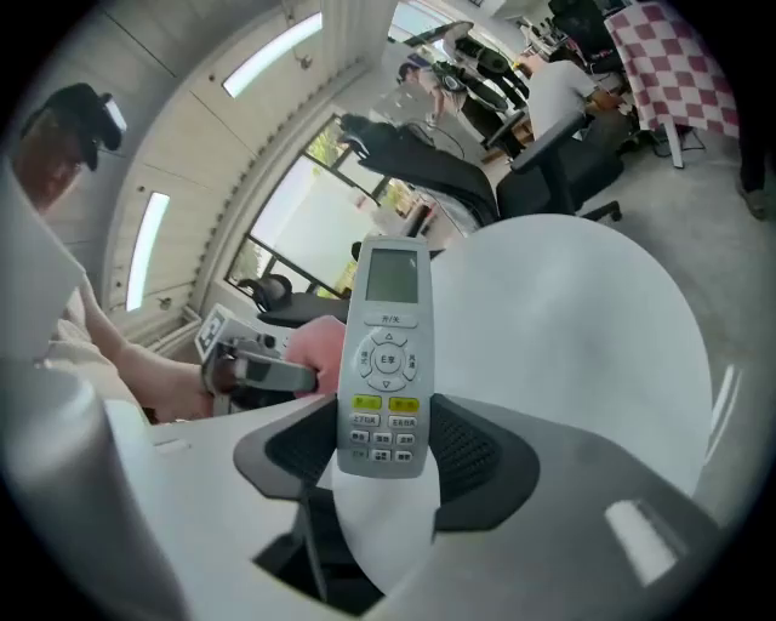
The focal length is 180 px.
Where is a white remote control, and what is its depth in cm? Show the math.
Location: (386, 374)
Edges: (343, 356), (433, 358)
Apparent size = √((433 − 343)² + (358 − 356)²) = 90 px
Actual size ≈ 4.8 cm
Distance = focal length × actual size / apparent size = 180 × 4.8 / 90 = 9.6 cm
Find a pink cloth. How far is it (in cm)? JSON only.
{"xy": [313, 346], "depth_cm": 17.0}
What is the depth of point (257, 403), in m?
0.180
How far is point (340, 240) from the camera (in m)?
3.031
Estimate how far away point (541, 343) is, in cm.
12.2
